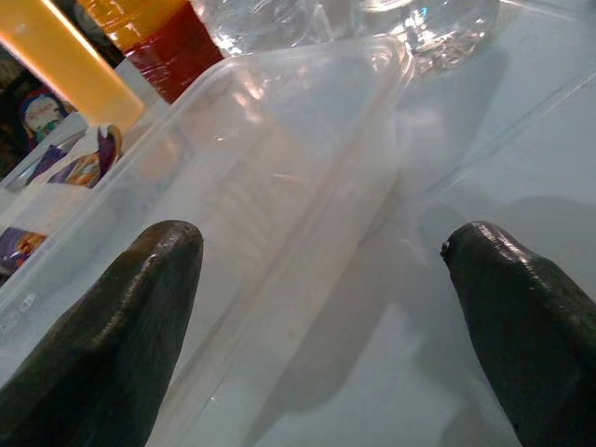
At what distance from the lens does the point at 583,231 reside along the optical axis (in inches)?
3.95

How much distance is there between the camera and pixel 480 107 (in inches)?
5.77

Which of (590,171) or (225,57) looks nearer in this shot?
(590,171)

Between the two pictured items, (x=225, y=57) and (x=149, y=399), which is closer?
(x=149, y=399)

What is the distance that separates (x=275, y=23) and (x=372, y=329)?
15.4 centimetres

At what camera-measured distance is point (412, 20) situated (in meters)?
0.156

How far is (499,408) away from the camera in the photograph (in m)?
0.084

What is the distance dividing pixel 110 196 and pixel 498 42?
205 mm

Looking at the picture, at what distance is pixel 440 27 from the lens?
157 millimetres

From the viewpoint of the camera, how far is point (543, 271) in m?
0.071

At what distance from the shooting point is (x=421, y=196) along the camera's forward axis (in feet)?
0.438

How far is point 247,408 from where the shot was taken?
0.381 ft

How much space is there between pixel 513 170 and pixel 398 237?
0.043 metres

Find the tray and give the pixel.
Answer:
(261, 168)

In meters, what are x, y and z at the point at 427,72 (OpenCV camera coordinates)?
(0.058, -0.067, 0.168)

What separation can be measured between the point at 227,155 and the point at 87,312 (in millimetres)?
155

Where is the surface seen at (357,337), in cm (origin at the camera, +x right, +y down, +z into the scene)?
(1.8, 3.5, 11.4)

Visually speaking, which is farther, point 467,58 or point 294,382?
point 467,58
